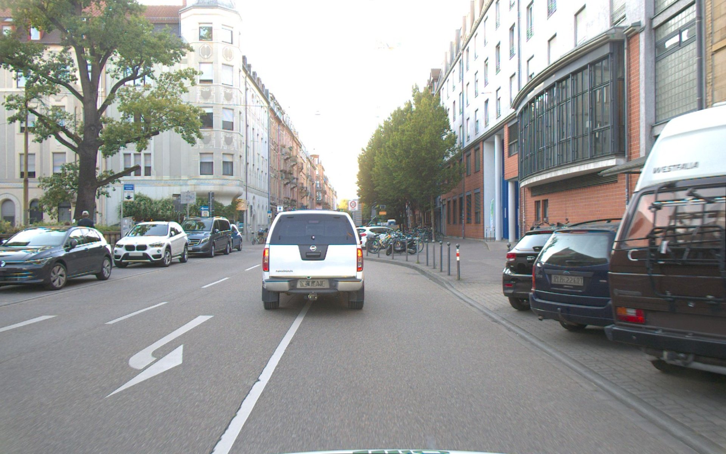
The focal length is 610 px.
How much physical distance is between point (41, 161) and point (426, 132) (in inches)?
1277

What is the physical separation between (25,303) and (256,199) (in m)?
53.5

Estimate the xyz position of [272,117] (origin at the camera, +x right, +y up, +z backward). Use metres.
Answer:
(-12.28, 12.82, -77.84)

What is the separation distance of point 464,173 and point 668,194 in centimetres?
4700

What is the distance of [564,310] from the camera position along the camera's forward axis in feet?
25.1

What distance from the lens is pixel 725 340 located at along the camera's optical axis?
5005 mm

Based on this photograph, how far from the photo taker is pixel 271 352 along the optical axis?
7.34 metres

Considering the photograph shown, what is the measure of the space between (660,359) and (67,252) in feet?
44.2

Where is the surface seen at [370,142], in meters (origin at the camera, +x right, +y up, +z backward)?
(0.21, 9.00, -71.18)

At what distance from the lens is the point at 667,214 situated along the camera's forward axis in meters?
5.71

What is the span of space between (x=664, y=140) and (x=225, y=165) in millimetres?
48448

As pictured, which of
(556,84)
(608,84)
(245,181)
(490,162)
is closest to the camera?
(608,84)

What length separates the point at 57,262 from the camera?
47.4ft

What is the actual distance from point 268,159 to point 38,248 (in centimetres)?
6065

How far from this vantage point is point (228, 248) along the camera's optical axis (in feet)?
107

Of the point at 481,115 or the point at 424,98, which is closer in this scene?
the point at 481,115

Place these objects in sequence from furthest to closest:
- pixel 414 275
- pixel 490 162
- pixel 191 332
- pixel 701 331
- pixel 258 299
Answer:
pixel 490 162, pixel 414 275, pixel 258 299, pixel 191 332, pixel 701 331

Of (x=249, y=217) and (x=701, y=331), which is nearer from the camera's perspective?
(x=701, y=331)

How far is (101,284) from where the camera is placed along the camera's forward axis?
52.6 feet

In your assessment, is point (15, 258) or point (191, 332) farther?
point (15, 258)

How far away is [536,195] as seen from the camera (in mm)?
31555

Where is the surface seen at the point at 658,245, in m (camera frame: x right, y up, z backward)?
(2.58, -0.19, -5.43)

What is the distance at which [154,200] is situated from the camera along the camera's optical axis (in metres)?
50.7
